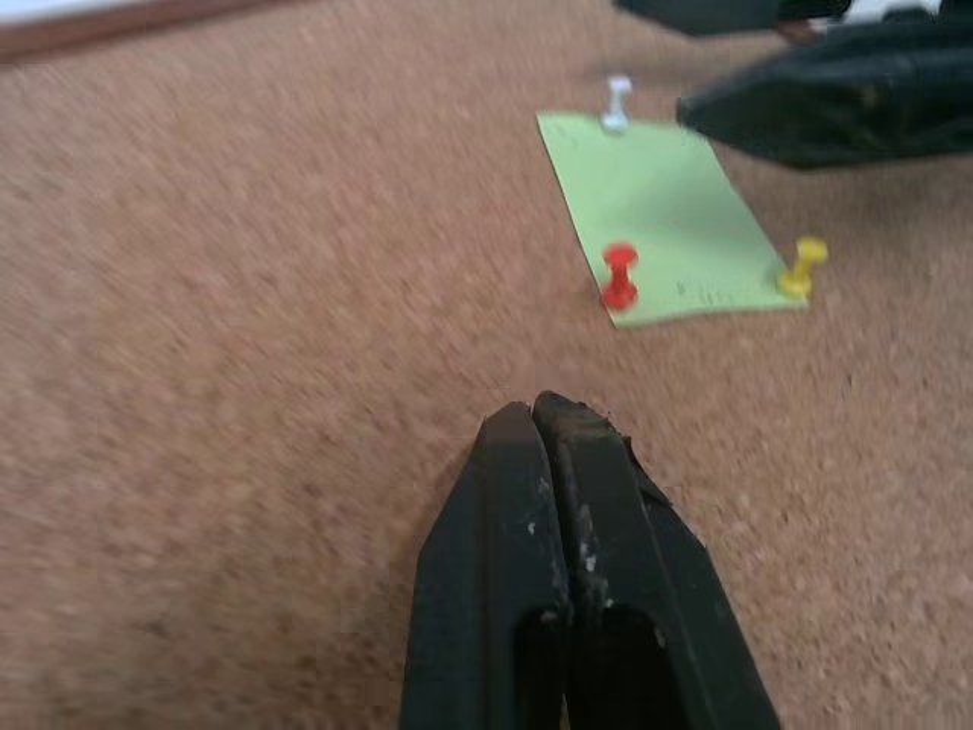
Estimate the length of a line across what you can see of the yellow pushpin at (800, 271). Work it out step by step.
Actual span ≈ 1.5 cm
Endpoints: (789, 296), (818, 237)
Apparent span = √((818 - 789)² + (296 - 237)²) = 66 px
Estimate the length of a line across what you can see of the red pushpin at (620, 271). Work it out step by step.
Actual span ≈ 1.5 cm
Endpoints: (620, 244), (620, 311)
Apparent span = 311 - 244 = 67 px
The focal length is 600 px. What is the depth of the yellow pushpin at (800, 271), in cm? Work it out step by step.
Distance = focal length × actual span / apparent span = 600 × 1.5 / 66 = 13.6 cm
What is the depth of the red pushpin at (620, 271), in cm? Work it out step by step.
Distance = focal length × actual span / apparent span = 600 × 1.5 / 67 = 13.4 cm
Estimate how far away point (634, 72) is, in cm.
20.2
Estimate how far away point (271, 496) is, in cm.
9.4
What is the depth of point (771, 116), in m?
0.118
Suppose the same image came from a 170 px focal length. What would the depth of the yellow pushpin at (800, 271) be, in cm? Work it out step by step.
Distance = focal length × actual span / apparent span = 170 × 1.5 / 66 = 3.9 cm
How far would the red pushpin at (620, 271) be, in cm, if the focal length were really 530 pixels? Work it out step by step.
Distance = focal length × actual span / apparent span = 530 × 1.5 / 67 = 11.9 cm
